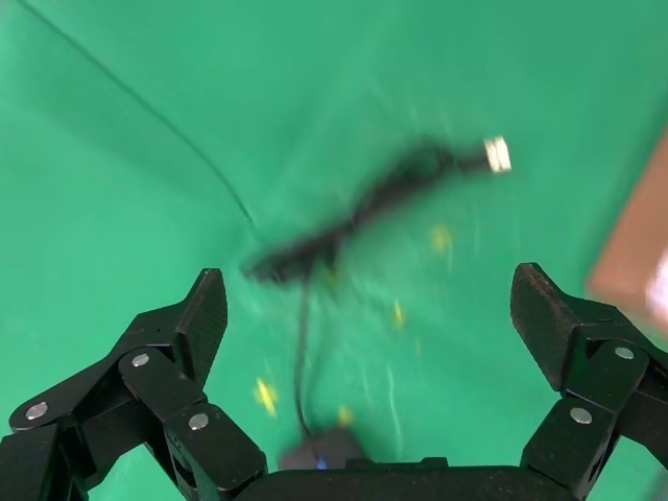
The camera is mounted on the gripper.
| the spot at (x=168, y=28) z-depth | 23.8 centimetres |
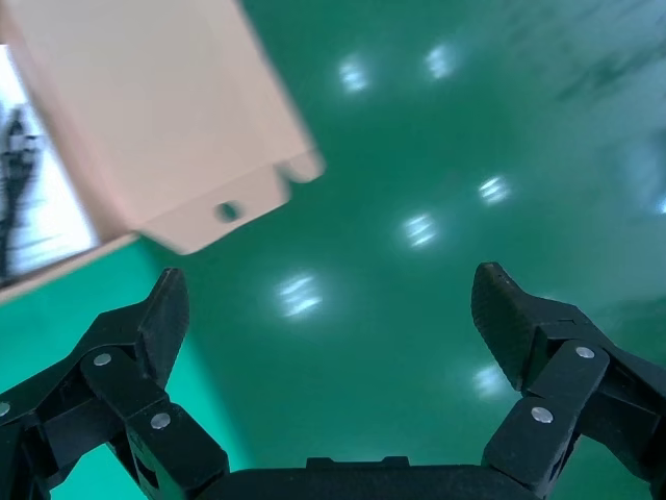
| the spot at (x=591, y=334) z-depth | 11.2 centimetres |
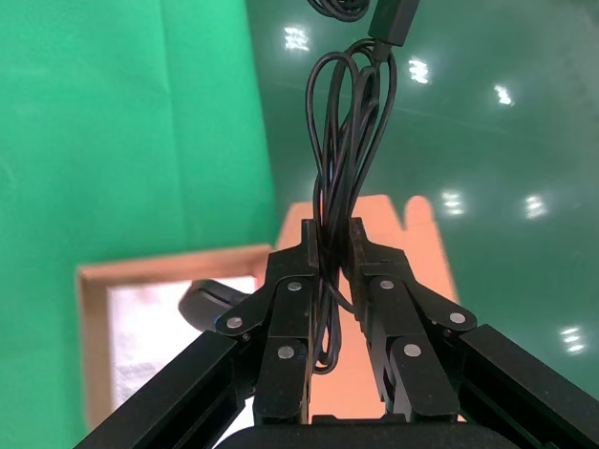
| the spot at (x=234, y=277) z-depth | 42.1 centimetres |
